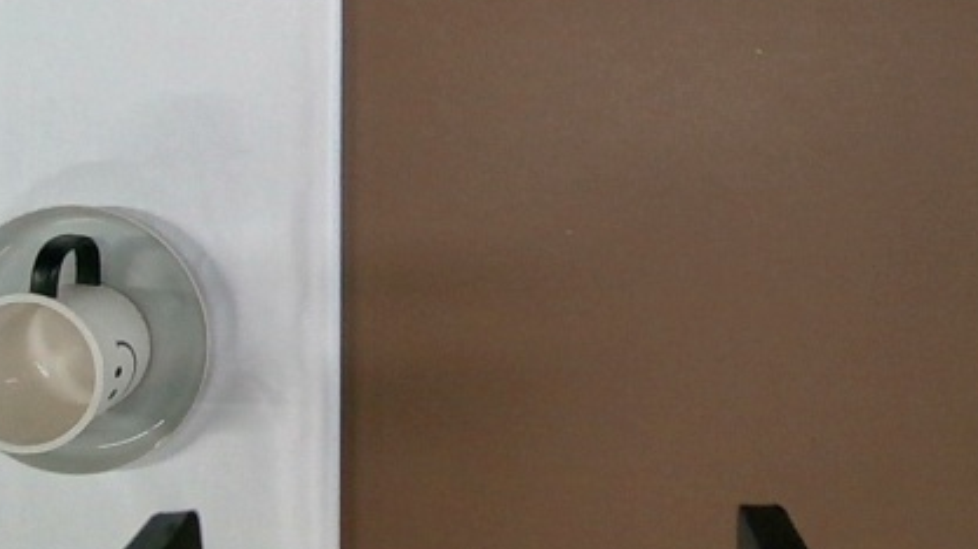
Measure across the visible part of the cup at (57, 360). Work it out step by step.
Actual size ≈ 9.5 cm
Endpoints: (1, 298), (105, 412)
Size in the image = √((105 − 1)² + (412 − 298)²) = 154 px
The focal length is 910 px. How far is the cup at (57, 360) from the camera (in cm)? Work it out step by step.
Distance = focal length × actual size / size in the image = 910 × 9.5 / 154 = 56.1 cm
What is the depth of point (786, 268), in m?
0.620
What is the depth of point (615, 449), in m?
0.628
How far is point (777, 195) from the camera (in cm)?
61.8
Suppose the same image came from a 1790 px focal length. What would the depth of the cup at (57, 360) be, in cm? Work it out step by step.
Distance = focal length × actual size / size in the image = 1790 × 9.5 / 154 = 110.4 cm
